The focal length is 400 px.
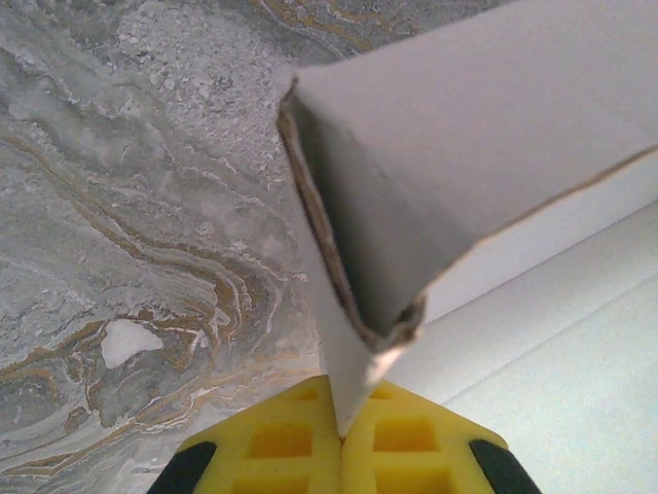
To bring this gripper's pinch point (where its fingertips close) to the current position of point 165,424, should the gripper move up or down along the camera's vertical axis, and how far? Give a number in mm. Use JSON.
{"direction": "down", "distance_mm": 38}

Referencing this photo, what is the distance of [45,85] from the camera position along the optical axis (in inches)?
5.55

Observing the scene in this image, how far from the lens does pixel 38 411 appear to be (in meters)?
0.148

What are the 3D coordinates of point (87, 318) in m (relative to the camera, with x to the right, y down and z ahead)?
(-0.094, 0.027, 0.152)

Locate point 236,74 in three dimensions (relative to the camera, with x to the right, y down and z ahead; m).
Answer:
(-0.040, -0.071, 0.166)

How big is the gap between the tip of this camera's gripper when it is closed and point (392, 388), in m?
0.016

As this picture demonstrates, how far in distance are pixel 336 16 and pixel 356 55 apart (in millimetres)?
18

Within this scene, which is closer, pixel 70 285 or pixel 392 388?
pixel 392 388

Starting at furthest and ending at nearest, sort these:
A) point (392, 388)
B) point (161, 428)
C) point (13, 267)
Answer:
point (161, 428) > point (13, 267) > point (392, 388)

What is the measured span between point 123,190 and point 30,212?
3.1 centimetres

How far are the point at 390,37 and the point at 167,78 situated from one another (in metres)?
0.104

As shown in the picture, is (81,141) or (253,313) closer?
(81,141)

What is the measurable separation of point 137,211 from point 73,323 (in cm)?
4.8

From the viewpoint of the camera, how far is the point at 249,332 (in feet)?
0.580

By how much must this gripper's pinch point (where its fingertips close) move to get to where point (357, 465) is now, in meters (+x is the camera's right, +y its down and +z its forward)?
(0.002, -0.004, -0.036)

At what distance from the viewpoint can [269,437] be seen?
71mm

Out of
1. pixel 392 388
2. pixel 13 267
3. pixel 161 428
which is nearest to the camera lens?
pixel 392 388

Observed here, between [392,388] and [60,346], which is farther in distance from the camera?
[60,346]

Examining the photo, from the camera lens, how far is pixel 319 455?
0.059 metres

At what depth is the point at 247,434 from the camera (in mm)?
66

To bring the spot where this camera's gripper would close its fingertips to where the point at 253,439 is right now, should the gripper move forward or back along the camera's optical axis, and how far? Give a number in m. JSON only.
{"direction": "back", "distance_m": 0.026}

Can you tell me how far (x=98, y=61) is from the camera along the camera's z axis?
5.76 inches

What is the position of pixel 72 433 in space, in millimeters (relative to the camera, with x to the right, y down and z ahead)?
(-100, 71, 153)

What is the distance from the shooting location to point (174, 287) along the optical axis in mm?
163

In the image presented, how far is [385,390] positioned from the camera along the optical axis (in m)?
0.081

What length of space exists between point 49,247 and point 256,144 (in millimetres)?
87
